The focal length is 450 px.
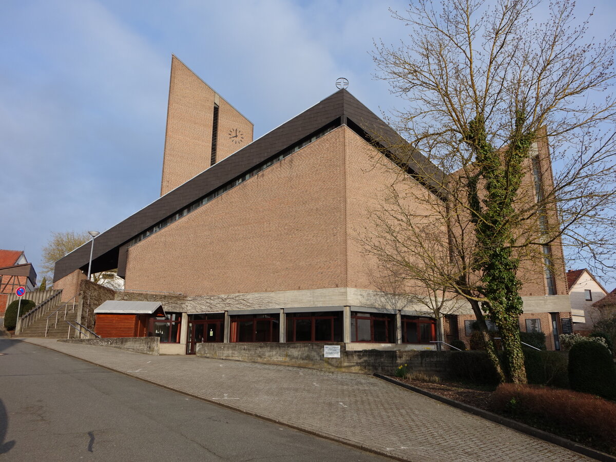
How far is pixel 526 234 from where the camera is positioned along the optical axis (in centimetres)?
1341

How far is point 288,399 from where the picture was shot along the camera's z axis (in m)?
11.7

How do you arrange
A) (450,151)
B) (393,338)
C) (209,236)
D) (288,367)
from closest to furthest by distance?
(450,151) → (288,367) → (393,338) → (209,236)

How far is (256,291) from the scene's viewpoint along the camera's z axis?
2689 cm

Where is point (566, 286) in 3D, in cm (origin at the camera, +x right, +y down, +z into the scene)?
(1607, 346, 2769)

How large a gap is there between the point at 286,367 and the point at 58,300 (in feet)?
81.1

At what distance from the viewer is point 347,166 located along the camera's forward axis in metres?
24.8

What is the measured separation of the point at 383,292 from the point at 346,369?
8351 mm

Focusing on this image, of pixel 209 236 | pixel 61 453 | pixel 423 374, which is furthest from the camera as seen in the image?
pixel 209 236

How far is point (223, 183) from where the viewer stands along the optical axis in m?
30.7

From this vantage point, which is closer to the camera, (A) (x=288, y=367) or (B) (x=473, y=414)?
(B) (x=473, y=414)

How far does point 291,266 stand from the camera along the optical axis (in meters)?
25.5

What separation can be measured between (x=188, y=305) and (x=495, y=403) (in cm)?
2322

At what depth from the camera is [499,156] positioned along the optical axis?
12.4 metres

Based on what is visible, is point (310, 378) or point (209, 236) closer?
point (310, 378)

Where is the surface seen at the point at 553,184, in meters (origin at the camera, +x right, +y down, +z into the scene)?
(6.17, -1.17, 11.19)

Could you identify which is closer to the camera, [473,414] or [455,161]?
[473,414]

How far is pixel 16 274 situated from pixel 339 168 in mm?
45285

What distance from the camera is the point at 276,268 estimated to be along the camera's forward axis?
26.2 metres

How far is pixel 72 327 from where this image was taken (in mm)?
27484

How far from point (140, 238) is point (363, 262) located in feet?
64.0

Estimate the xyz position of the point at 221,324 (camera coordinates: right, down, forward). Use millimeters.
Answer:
(-5505, 5930, 28344)

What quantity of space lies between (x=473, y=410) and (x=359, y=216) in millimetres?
15296
